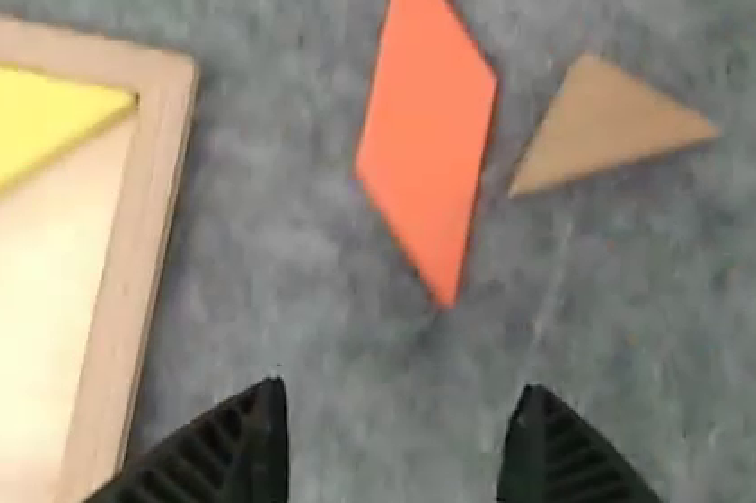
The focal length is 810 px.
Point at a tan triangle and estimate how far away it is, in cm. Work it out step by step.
Pixel: (602, 126)
Opposite edges: (582, 56), (615, 166)
Size in the image = sqrt((615 - 582)**2 + (166 - 56)**2) = 115 px
True size ~ 2.5 cm
Distance = focal length * true size / size in the image = 810 * 2.5 / 115 = 17.6 cm
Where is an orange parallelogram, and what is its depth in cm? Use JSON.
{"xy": [424, 123], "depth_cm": 17.2}
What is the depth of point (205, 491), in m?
0.102
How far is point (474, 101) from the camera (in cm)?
17.3
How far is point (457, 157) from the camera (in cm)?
17.1
